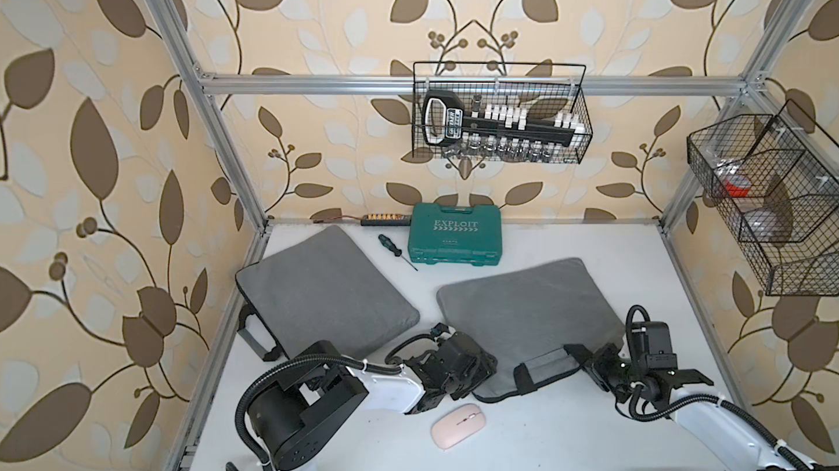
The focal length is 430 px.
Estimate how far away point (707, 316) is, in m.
1.090
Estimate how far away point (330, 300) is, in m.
1.022
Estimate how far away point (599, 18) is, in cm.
85.1
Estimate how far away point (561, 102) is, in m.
0.958
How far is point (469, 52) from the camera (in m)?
0.899
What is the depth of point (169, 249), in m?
0.876
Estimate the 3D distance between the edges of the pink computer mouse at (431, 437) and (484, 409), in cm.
12.2
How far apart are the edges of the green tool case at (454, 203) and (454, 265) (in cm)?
21.4
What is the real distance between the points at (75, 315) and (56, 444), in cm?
18.4
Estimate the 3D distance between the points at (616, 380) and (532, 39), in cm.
69.1
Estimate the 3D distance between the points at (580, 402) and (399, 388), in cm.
47.1
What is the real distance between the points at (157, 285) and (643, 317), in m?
0.934
